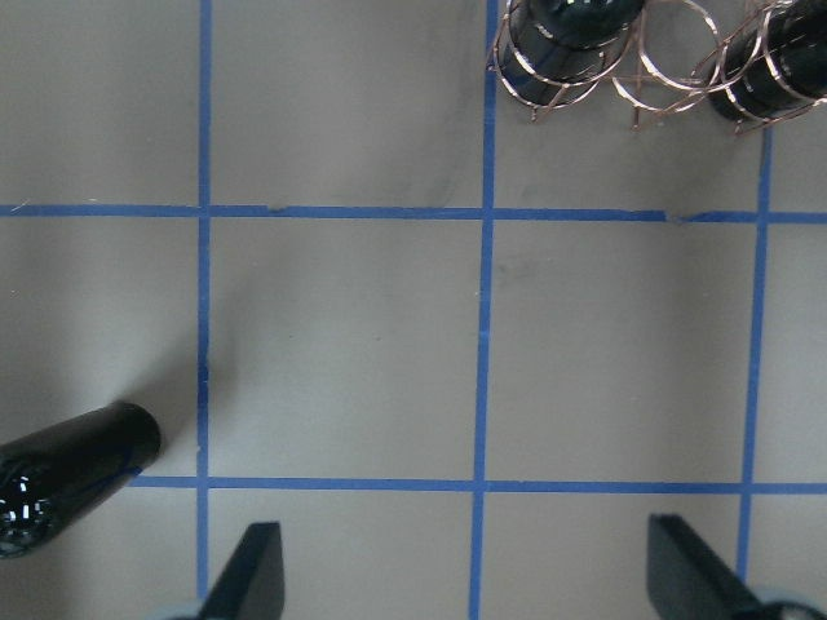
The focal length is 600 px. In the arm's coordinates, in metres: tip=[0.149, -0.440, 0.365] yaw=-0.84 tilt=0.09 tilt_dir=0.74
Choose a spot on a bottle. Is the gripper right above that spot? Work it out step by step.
Bottle: at (65, 468)
Where the gripper would land: (432, 373)
Gap right in the picture ≈ -0.259 m
Gap up in the picture ≈ -0.048 m
Picture right, in the arm's axes = (cos(yaw), sin(yaw)) = (cos(-0.84), sin(-0.84)) = (0.667, -0.745)
Picture up, in the arm's axes = (-sin(yaw), cos(yaw)) = (0.745, 0.667)
Move = gap right · picture right + gap up · picture up = -0.259 · (0.667, -0.745) + (-0.048) · (0.745, 0.667) = (-0.209, 0.161) m
New position = tip + move = (0.149, -0.440) + (-0.209, 0.161) = (-0.060, -0.279) m
Length of the move = √((-0.209)² + 0.161²) = 0.264 m
Lined up (within 0.02 m)? 0.264 ≥ 0.02, so no
